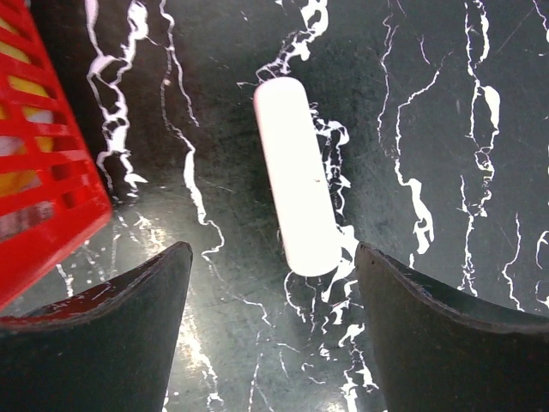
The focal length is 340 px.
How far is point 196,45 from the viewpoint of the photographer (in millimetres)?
204

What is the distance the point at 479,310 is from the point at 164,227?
0.193 m

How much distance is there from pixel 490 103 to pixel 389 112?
0.217 ft

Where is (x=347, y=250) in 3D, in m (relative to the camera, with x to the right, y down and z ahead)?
(0.048, 0.028, 0.230)

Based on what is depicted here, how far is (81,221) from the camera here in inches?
6.66

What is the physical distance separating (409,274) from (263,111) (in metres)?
0.113

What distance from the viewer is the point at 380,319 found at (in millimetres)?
114

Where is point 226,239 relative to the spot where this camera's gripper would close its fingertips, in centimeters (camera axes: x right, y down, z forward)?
(-3.3, 0.0, 7.8)

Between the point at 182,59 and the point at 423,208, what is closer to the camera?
the point at 182,59

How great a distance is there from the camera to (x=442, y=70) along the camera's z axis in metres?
0.210

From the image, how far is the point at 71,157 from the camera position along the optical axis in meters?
0.178

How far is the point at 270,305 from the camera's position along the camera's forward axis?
236mm

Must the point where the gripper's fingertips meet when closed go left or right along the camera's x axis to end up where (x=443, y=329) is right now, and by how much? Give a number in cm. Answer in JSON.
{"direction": "right", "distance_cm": 3.7}

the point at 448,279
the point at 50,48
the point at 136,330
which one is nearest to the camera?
the point at 136,330

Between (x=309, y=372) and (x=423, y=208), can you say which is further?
(x=309, y=372)

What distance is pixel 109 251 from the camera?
0.743ft

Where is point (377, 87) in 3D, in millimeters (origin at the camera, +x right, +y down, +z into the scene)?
(63, -77, 211)

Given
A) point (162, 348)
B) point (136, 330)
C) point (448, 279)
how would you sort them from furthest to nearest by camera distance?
point (448, 279) > point (162, 348) > point (136, 330)

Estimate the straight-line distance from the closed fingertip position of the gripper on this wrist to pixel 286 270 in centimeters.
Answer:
8.6

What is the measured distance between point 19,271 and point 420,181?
218mm

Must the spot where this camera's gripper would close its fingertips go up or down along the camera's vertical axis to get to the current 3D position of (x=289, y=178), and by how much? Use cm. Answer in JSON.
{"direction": "up", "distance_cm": 3.5}

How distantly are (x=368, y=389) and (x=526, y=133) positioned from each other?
21.1 cm

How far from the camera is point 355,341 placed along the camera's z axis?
0.798 feet

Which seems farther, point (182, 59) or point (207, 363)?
point (207, 363)

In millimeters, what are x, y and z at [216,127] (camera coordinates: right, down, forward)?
(-39, -52, 213)

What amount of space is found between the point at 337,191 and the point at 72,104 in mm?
177

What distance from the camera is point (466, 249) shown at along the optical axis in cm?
23.2
